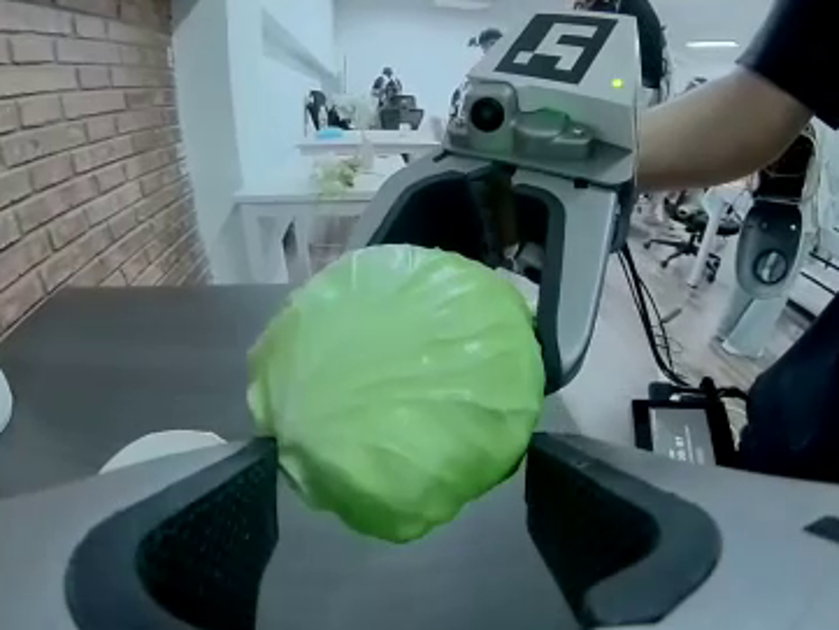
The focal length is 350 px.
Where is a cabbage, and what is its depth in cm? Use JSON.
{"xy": [396, 380], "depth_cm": 7.5}
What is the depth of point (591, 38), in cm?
14.6
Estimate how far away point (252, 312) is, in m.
0.496
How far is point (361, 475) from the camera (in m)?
0.069
